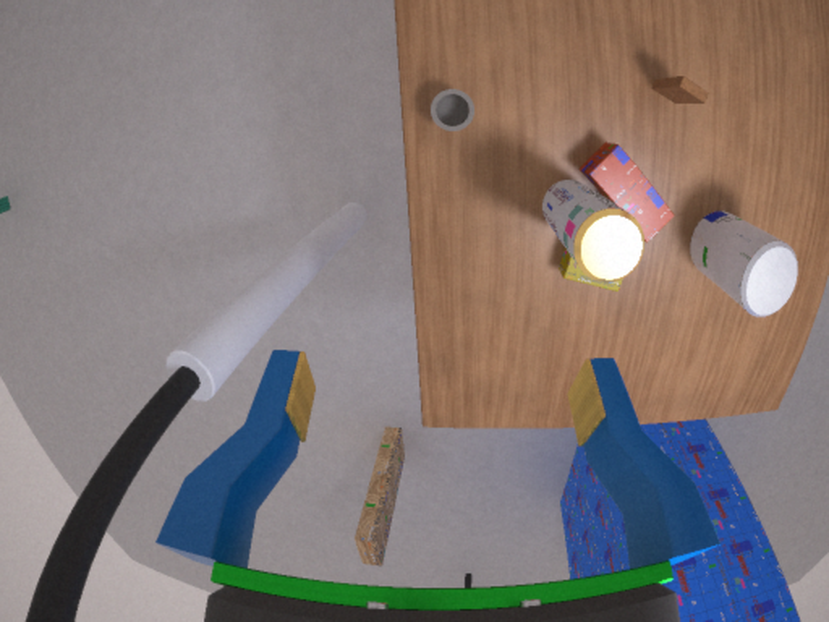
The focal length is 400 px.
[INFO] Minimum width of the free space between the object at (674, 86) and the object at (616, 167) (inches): 3.0
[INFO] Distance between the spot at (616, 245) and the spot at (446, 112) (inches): 7.8
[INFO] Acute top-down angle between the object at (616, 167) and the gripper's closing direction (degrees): 39
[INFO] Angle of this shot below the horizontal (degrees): 62
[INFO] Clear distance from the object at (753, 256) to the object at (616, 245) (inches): 4.7
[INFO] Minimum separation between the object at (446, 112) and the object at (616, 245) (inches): 3.8
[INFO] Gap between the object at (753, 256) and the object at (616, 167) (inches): 2.0
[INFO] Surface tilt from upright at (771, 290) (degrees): 90
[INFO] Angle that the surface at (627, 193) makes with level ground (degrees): 0
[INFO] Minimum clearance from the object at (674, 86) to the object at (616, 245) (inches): 4.8
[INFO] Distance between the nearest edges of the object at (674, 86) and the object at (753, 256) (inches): 4.7
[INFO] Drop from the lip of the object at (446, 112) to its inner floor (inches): 0.9
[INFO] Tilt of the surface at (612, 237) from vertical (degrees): 90
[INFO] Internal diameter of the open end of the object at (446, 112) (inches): 1.1
